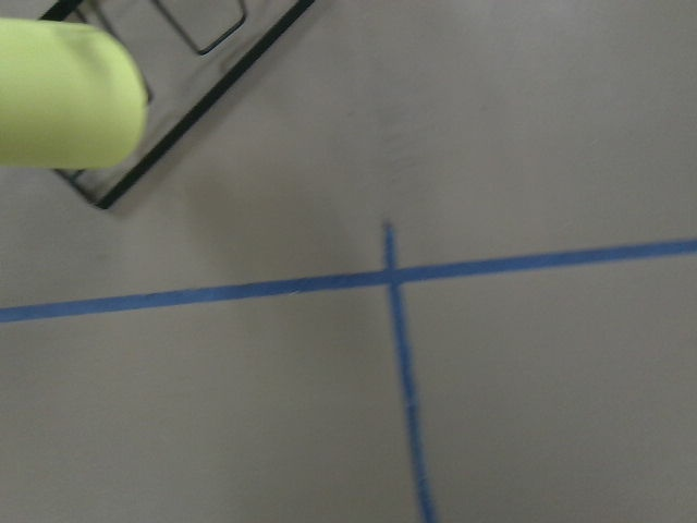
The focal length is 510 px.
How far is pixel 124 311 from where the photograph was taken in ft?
1.112

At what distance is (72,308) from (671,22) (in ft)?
1.532

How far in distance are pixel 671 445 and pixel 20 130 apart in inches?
16.00

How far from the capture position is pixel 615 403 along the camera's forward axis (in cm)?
32.5

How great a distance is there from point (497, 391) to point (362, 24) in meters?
0.273

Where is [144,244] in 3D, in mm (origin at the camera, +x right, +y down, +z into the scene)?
(-139, -14, 345)

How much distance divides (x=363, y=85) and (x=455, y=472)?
0.879 feet

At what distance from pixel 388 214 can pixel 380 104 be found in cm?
8.0

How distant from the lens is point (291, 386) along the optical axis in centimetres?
33.1

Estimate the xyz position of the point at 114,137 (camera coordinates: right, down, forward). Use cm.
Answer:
(-12.1, -6.6, 26.2)

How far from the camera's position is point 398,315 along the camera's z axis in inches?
13.21

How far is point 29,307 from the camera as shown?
340mm

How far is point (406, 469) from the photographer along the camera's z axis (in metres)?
0.322

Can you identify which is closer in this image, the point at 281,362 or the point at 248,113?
the point at 281,362

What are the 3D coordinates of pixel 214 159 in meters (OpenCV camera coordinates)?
(-0.094, -0.073, 0.353)

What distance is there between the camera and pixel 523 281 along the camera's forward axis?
338 millimetres

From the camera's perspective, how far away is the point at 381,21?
367 millimetres

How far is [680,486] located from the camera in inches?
12.46

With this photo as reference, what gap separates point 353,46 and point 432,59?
0.189 feet

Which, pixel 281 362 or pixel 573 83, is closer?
pixel 281 362
